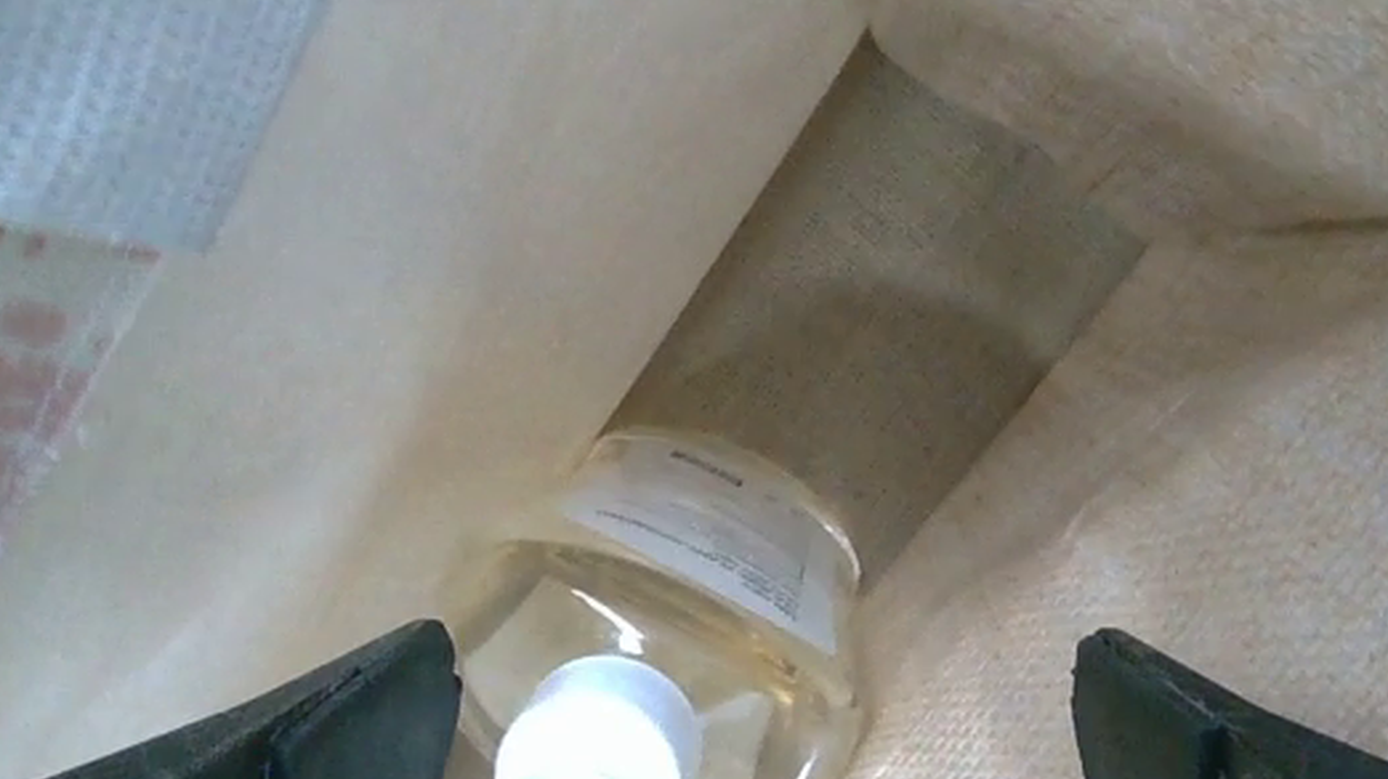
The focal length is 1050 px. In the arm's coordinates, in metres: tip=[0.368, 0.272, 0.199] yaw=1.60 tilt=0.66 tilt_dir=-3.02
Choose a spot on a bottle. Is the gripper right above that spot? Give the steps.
Bottle: at (692, 655)
Where the gripper would land: (834, 438)
Gap right in the picture ≈ -0.020 m
Gap up in the picture ≈ -0.017 m
Picture right, in the arm's axes = (cos(yaw), sin(yaw)) = (cos(1.60), sin(1.60)) = (-0.029, 1.000)
Picture up, in the arm's axes = (-sin(yaw), cos(yaw)) = (-1.000, -0.029)
Move = gap right × picture right + gap up × picture up = -0.020 × (-0.029, 1.000) + (-0.017) × (-1.000, -0.029) = (0.018, -0.020) m
New position = tip + move = (0.368, 0.272) + (0.018, -0.020) = (0.386, 0.252) m
Length of the move = √(0.018² + (-0.020)²) = 0.027 m
Lined up (within 0.02 m)? 0.027 ≥ 0.02, so no
